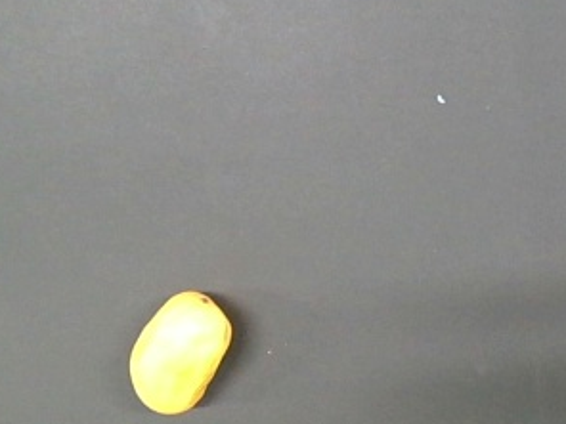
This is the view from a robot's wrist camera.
Is the surface at (557, 331) less than 20 cm away from where the picture was taken? Reply YES or NO. Answer: NO
Give the depth of the surface at (406, 104) relative to the camera. Measure in cm. Leave out the unit. Answer: 52.2
Point to the potato. Answer: (180, 354)
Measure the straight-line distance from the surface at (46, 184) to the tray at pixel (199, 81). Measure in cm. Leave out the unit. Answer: Not in the image
